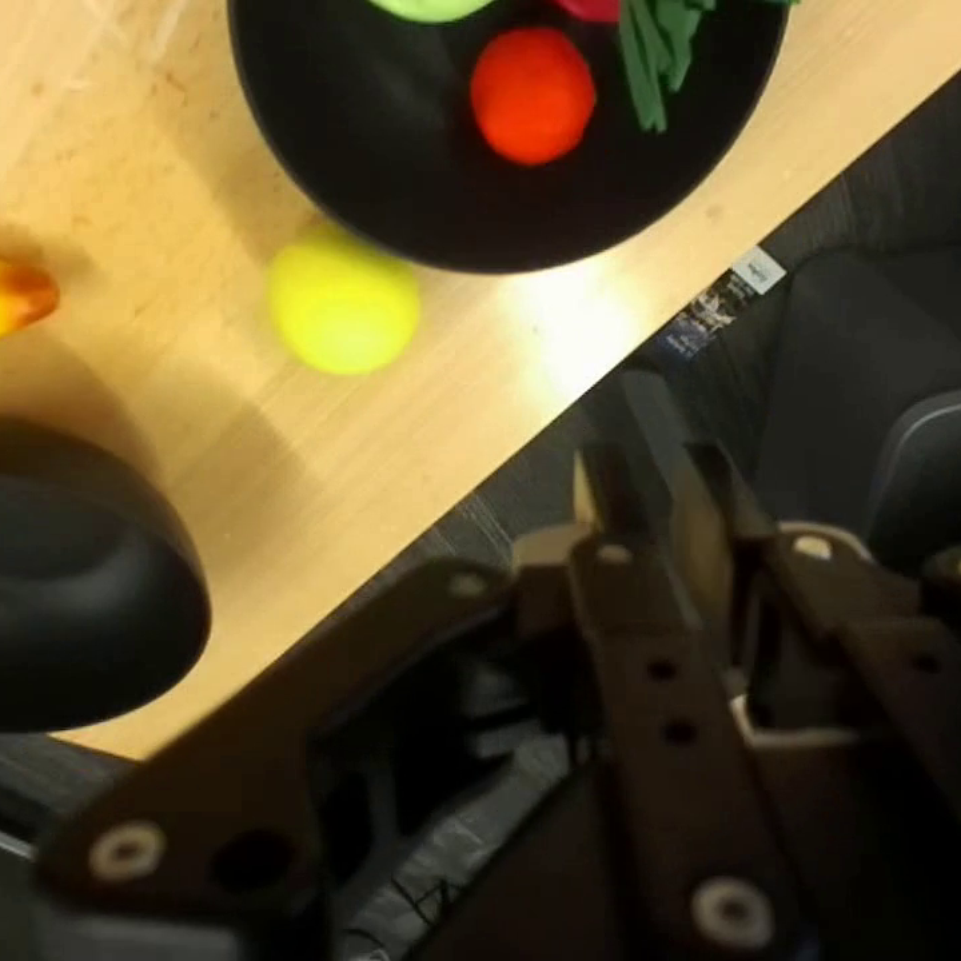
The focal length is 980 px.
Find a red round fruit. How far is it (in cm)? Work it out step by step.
Position in the image: (531, 96)
Endpoints: (470, 96), (594, 96)
Span in the image = 594 - 470 = 124 px
Real span ~ 4.3 cm
Depth = focal length * real span / span in the image = 980 * 4.3 / 124 = 34.0 cm
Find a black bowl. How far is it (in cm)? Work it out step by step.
Position in the image: (465, 234)
Endpoints: (263, 137), (737, 137)
Span in the image = 737 - 263 = 474 px
Real span ~ 15.6 cm
Depth = focal length * real span / span in the image = 980 * 15.6 / 474 = 32.3 cm
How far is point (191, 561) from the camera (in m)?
0.422
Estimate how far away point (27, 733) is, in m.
0.469
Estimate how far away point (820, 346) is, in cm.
143.3
